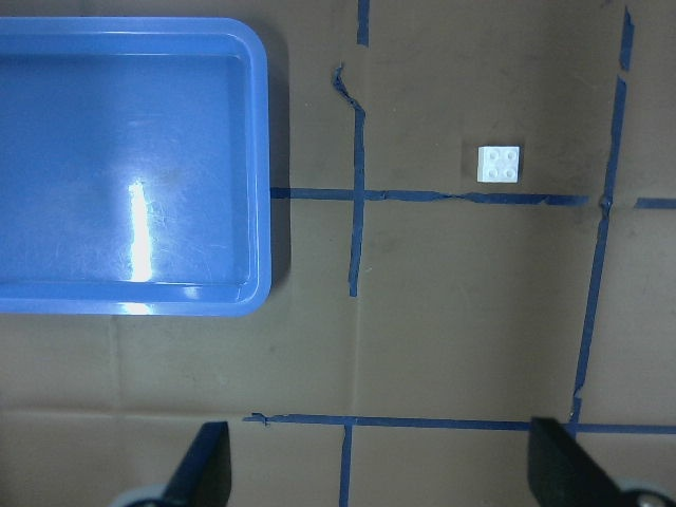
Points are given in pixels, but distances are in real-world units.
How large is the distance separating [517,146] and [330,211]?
0.18 m

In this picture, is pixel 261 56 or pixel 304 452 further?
pixel 304 452

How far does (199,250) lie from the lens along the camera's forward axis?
0.48 m

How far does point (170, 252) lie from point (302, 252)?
0.426 ft

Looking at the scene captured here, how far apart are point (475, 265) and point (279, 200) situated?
0.663 ft

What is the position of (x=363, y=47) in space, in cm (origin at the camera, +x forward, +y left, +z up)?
(44.2, -2.1, 18.6)

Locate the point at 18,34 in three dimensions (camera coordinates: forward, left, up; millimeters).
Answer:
(415, 274, 187)

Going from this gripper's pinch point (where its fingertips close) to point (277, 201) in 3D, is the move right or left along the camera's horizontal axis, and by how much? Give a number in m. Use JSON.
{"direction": "left", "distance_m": 0.072}

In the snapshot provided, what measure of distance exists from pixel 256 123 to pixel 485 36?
21.8 cm

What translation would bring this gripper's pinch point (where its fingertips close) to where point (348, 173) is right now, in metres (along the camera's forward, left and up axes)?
(0.306, 0.004, 0.133)

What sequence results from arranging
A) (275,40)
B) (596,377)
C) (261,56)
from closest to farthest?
(261,56) < (275,40) < (596,377)

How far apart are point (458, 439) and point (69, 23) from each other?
0.54 metres

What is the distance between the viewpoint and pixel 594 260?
480 mm

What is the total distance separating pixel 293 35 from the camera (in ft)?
1.45

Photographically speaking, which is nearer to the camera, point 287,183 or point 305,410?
point 287,183

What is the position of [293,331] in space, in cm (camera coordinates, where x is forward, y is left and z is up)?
(50.0, 4.8, -7.9)

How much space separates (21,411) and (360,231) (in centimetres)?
41.3

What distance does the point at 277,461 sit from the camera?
0.53 metres

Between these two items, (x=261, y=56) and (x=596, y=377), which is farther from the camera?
(x=596, y=377)

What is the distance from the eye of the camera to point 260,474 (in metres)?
0.54

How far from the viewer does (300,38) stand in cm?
44.1

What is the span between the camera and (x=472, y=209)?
0.47 metres

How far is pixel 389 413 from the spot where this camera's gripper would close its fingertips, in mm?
377

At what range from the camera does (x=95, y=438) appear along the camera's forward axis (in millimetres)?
531

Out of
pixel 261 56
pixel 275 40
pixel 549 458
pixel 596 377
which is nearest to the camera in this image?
pixel 549 458

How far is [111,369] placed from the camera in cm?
51.3

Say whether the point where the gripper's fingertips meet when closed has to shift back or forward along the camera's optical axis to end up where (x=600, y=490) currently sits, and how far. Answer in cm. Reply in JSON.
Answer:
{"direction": "back", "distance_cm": 5.1}
